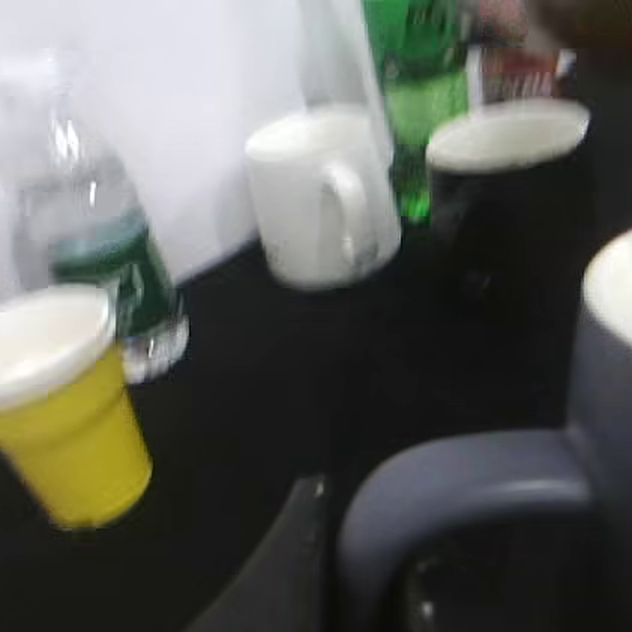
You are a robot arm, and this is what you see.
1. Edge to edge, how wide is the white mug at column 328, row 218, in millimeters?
82 millimeters
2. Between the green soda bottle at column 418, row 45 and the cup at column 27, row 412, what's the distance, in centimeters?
31.3 centimeters
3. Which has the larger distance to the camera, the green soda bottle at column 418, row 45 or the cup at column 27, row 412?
The green soda bottle
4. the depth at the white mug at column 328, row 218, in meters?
0.425 meters
